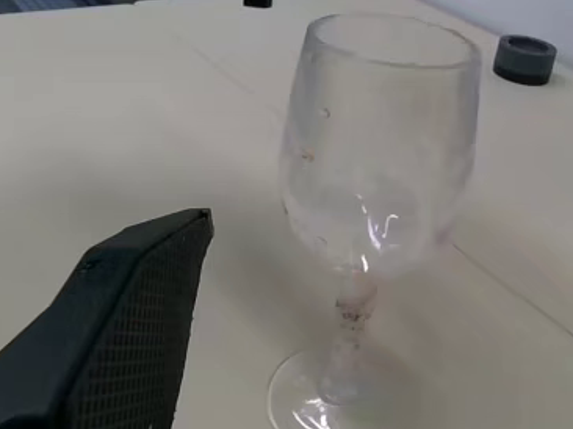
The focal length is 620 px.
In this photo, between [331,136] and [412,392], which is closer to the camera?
[331,136]

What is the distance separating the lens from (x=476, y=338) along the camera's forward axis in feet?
1.082

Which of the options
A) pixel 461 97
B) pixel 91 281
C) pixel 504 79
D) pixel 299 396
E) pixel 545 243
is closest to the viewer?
pixel 91 281

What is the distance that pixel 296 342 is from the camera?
321mm

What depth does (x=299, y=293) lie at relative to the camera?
35.1 centimetres

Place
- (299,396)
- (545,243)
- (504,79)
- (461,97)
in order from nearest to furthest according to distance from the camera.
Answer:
(461,97) < (299,396) < (545,243) < (504,79)

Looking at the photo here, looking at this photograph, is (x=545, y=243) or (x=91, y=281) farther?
(x=545, y=243)

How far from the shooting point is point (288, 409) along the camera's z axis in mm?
289

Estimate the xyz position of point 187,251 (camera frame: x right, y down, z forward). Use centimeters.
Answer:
(-1.4, 0.5, 9.4)

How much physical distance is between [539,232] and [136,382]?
391 mm

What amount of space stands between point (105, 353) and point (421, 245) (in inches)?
6.73

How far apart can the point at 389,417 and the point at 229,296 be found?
10.9cm

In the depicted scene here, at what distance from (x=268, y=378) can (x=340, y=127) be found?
14.9 centimetres

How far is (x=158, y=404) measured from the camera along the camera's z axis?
0.269 ft

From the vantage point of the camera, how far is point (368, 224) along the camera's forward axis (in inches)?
8.44

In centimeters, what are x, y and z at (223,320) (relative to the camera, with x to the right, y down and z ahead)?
(-3.2, 5.5, 33.1)

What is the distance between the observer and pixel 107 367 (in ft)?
0.223

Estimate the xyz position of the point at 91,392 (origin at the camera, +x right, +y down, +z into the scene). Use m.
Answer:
(-0.019, 0.018, 0.065)

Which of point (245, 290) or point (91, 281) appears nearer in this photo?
point (91, 281)

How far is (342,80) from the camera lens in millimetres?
193

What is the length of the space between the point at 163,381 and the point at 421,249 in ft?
0.516

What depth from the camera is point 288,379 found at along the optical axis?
0.302m
